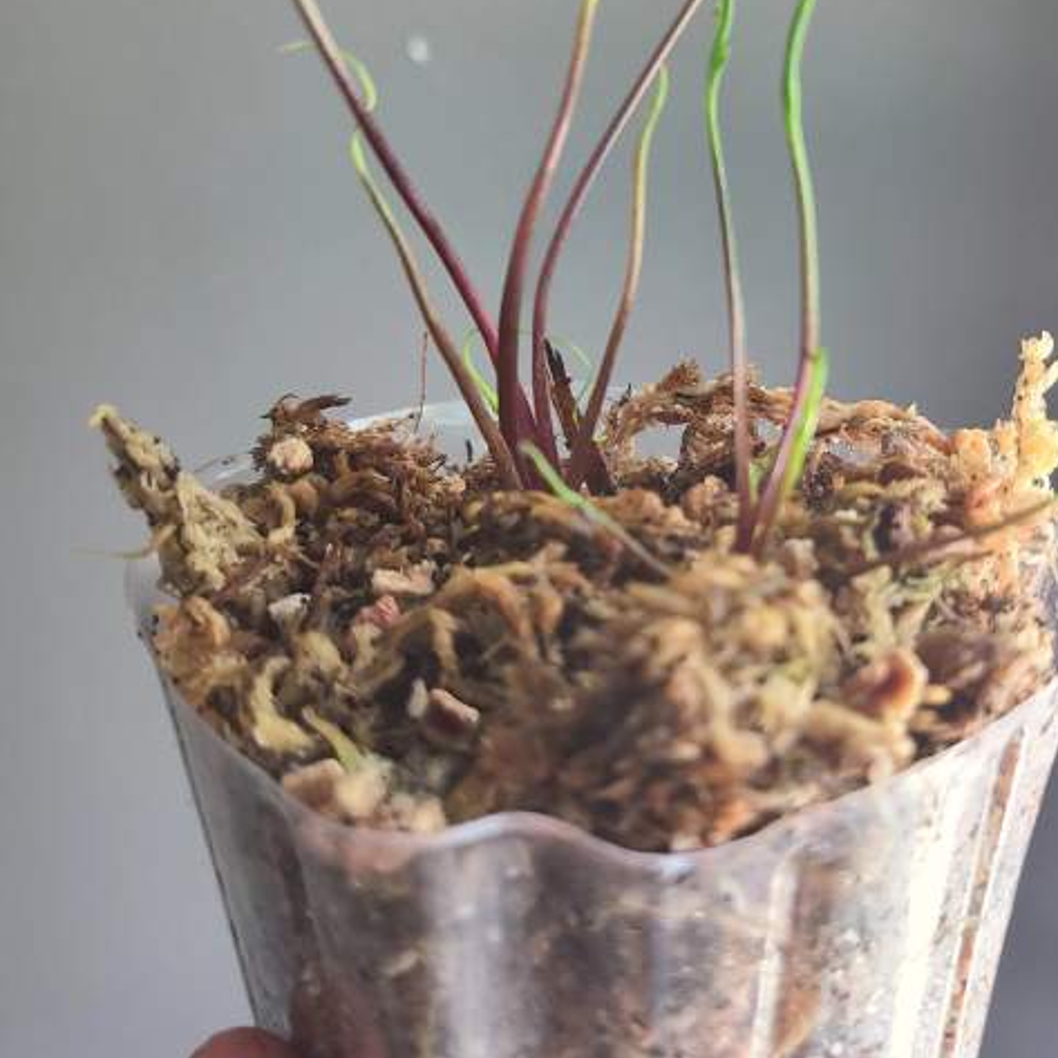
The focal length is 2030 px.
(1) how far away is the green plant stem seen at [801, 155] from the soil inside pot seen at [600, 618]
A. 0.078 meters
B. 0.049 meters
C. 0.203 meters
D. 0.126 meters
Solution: B
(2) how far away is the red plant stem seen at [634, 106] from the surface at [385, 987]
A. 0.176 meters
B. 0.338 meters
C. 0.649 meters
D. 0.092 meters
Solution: D
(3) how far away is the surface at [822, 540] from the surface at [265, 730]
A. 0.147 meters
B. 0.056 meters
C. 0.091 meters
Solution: B
